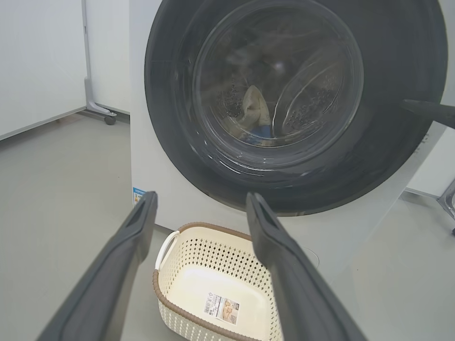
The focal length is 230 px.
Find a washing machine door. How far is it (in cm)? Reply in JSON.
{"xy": [168, 119], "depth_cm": 49.2}
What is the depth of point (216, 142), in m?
0.530
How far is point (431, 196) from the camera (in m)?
1.024
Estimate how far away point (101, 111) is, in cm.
143.1
